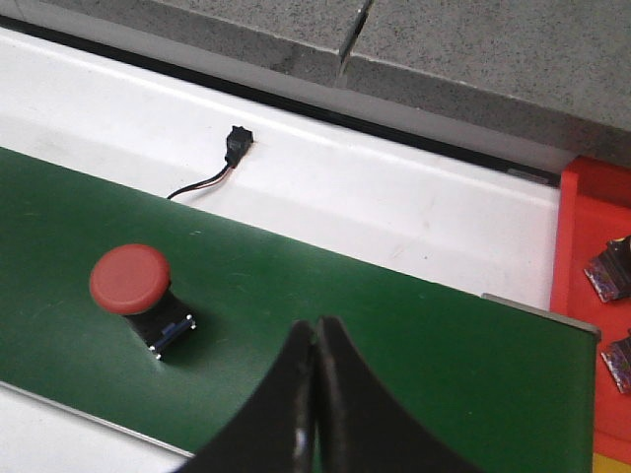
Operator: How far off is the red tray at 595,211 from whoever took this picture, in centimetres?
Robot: Close to 43.8 centimetres.
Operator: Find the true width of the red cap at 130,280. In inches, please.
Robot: 1.4 inches
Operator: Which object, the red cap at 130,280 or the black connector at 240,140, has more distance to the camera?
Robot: The more distant is the black connector.
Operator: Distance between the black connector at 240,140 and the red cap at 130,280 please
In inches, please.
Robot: My estimate is 9.6 inches.
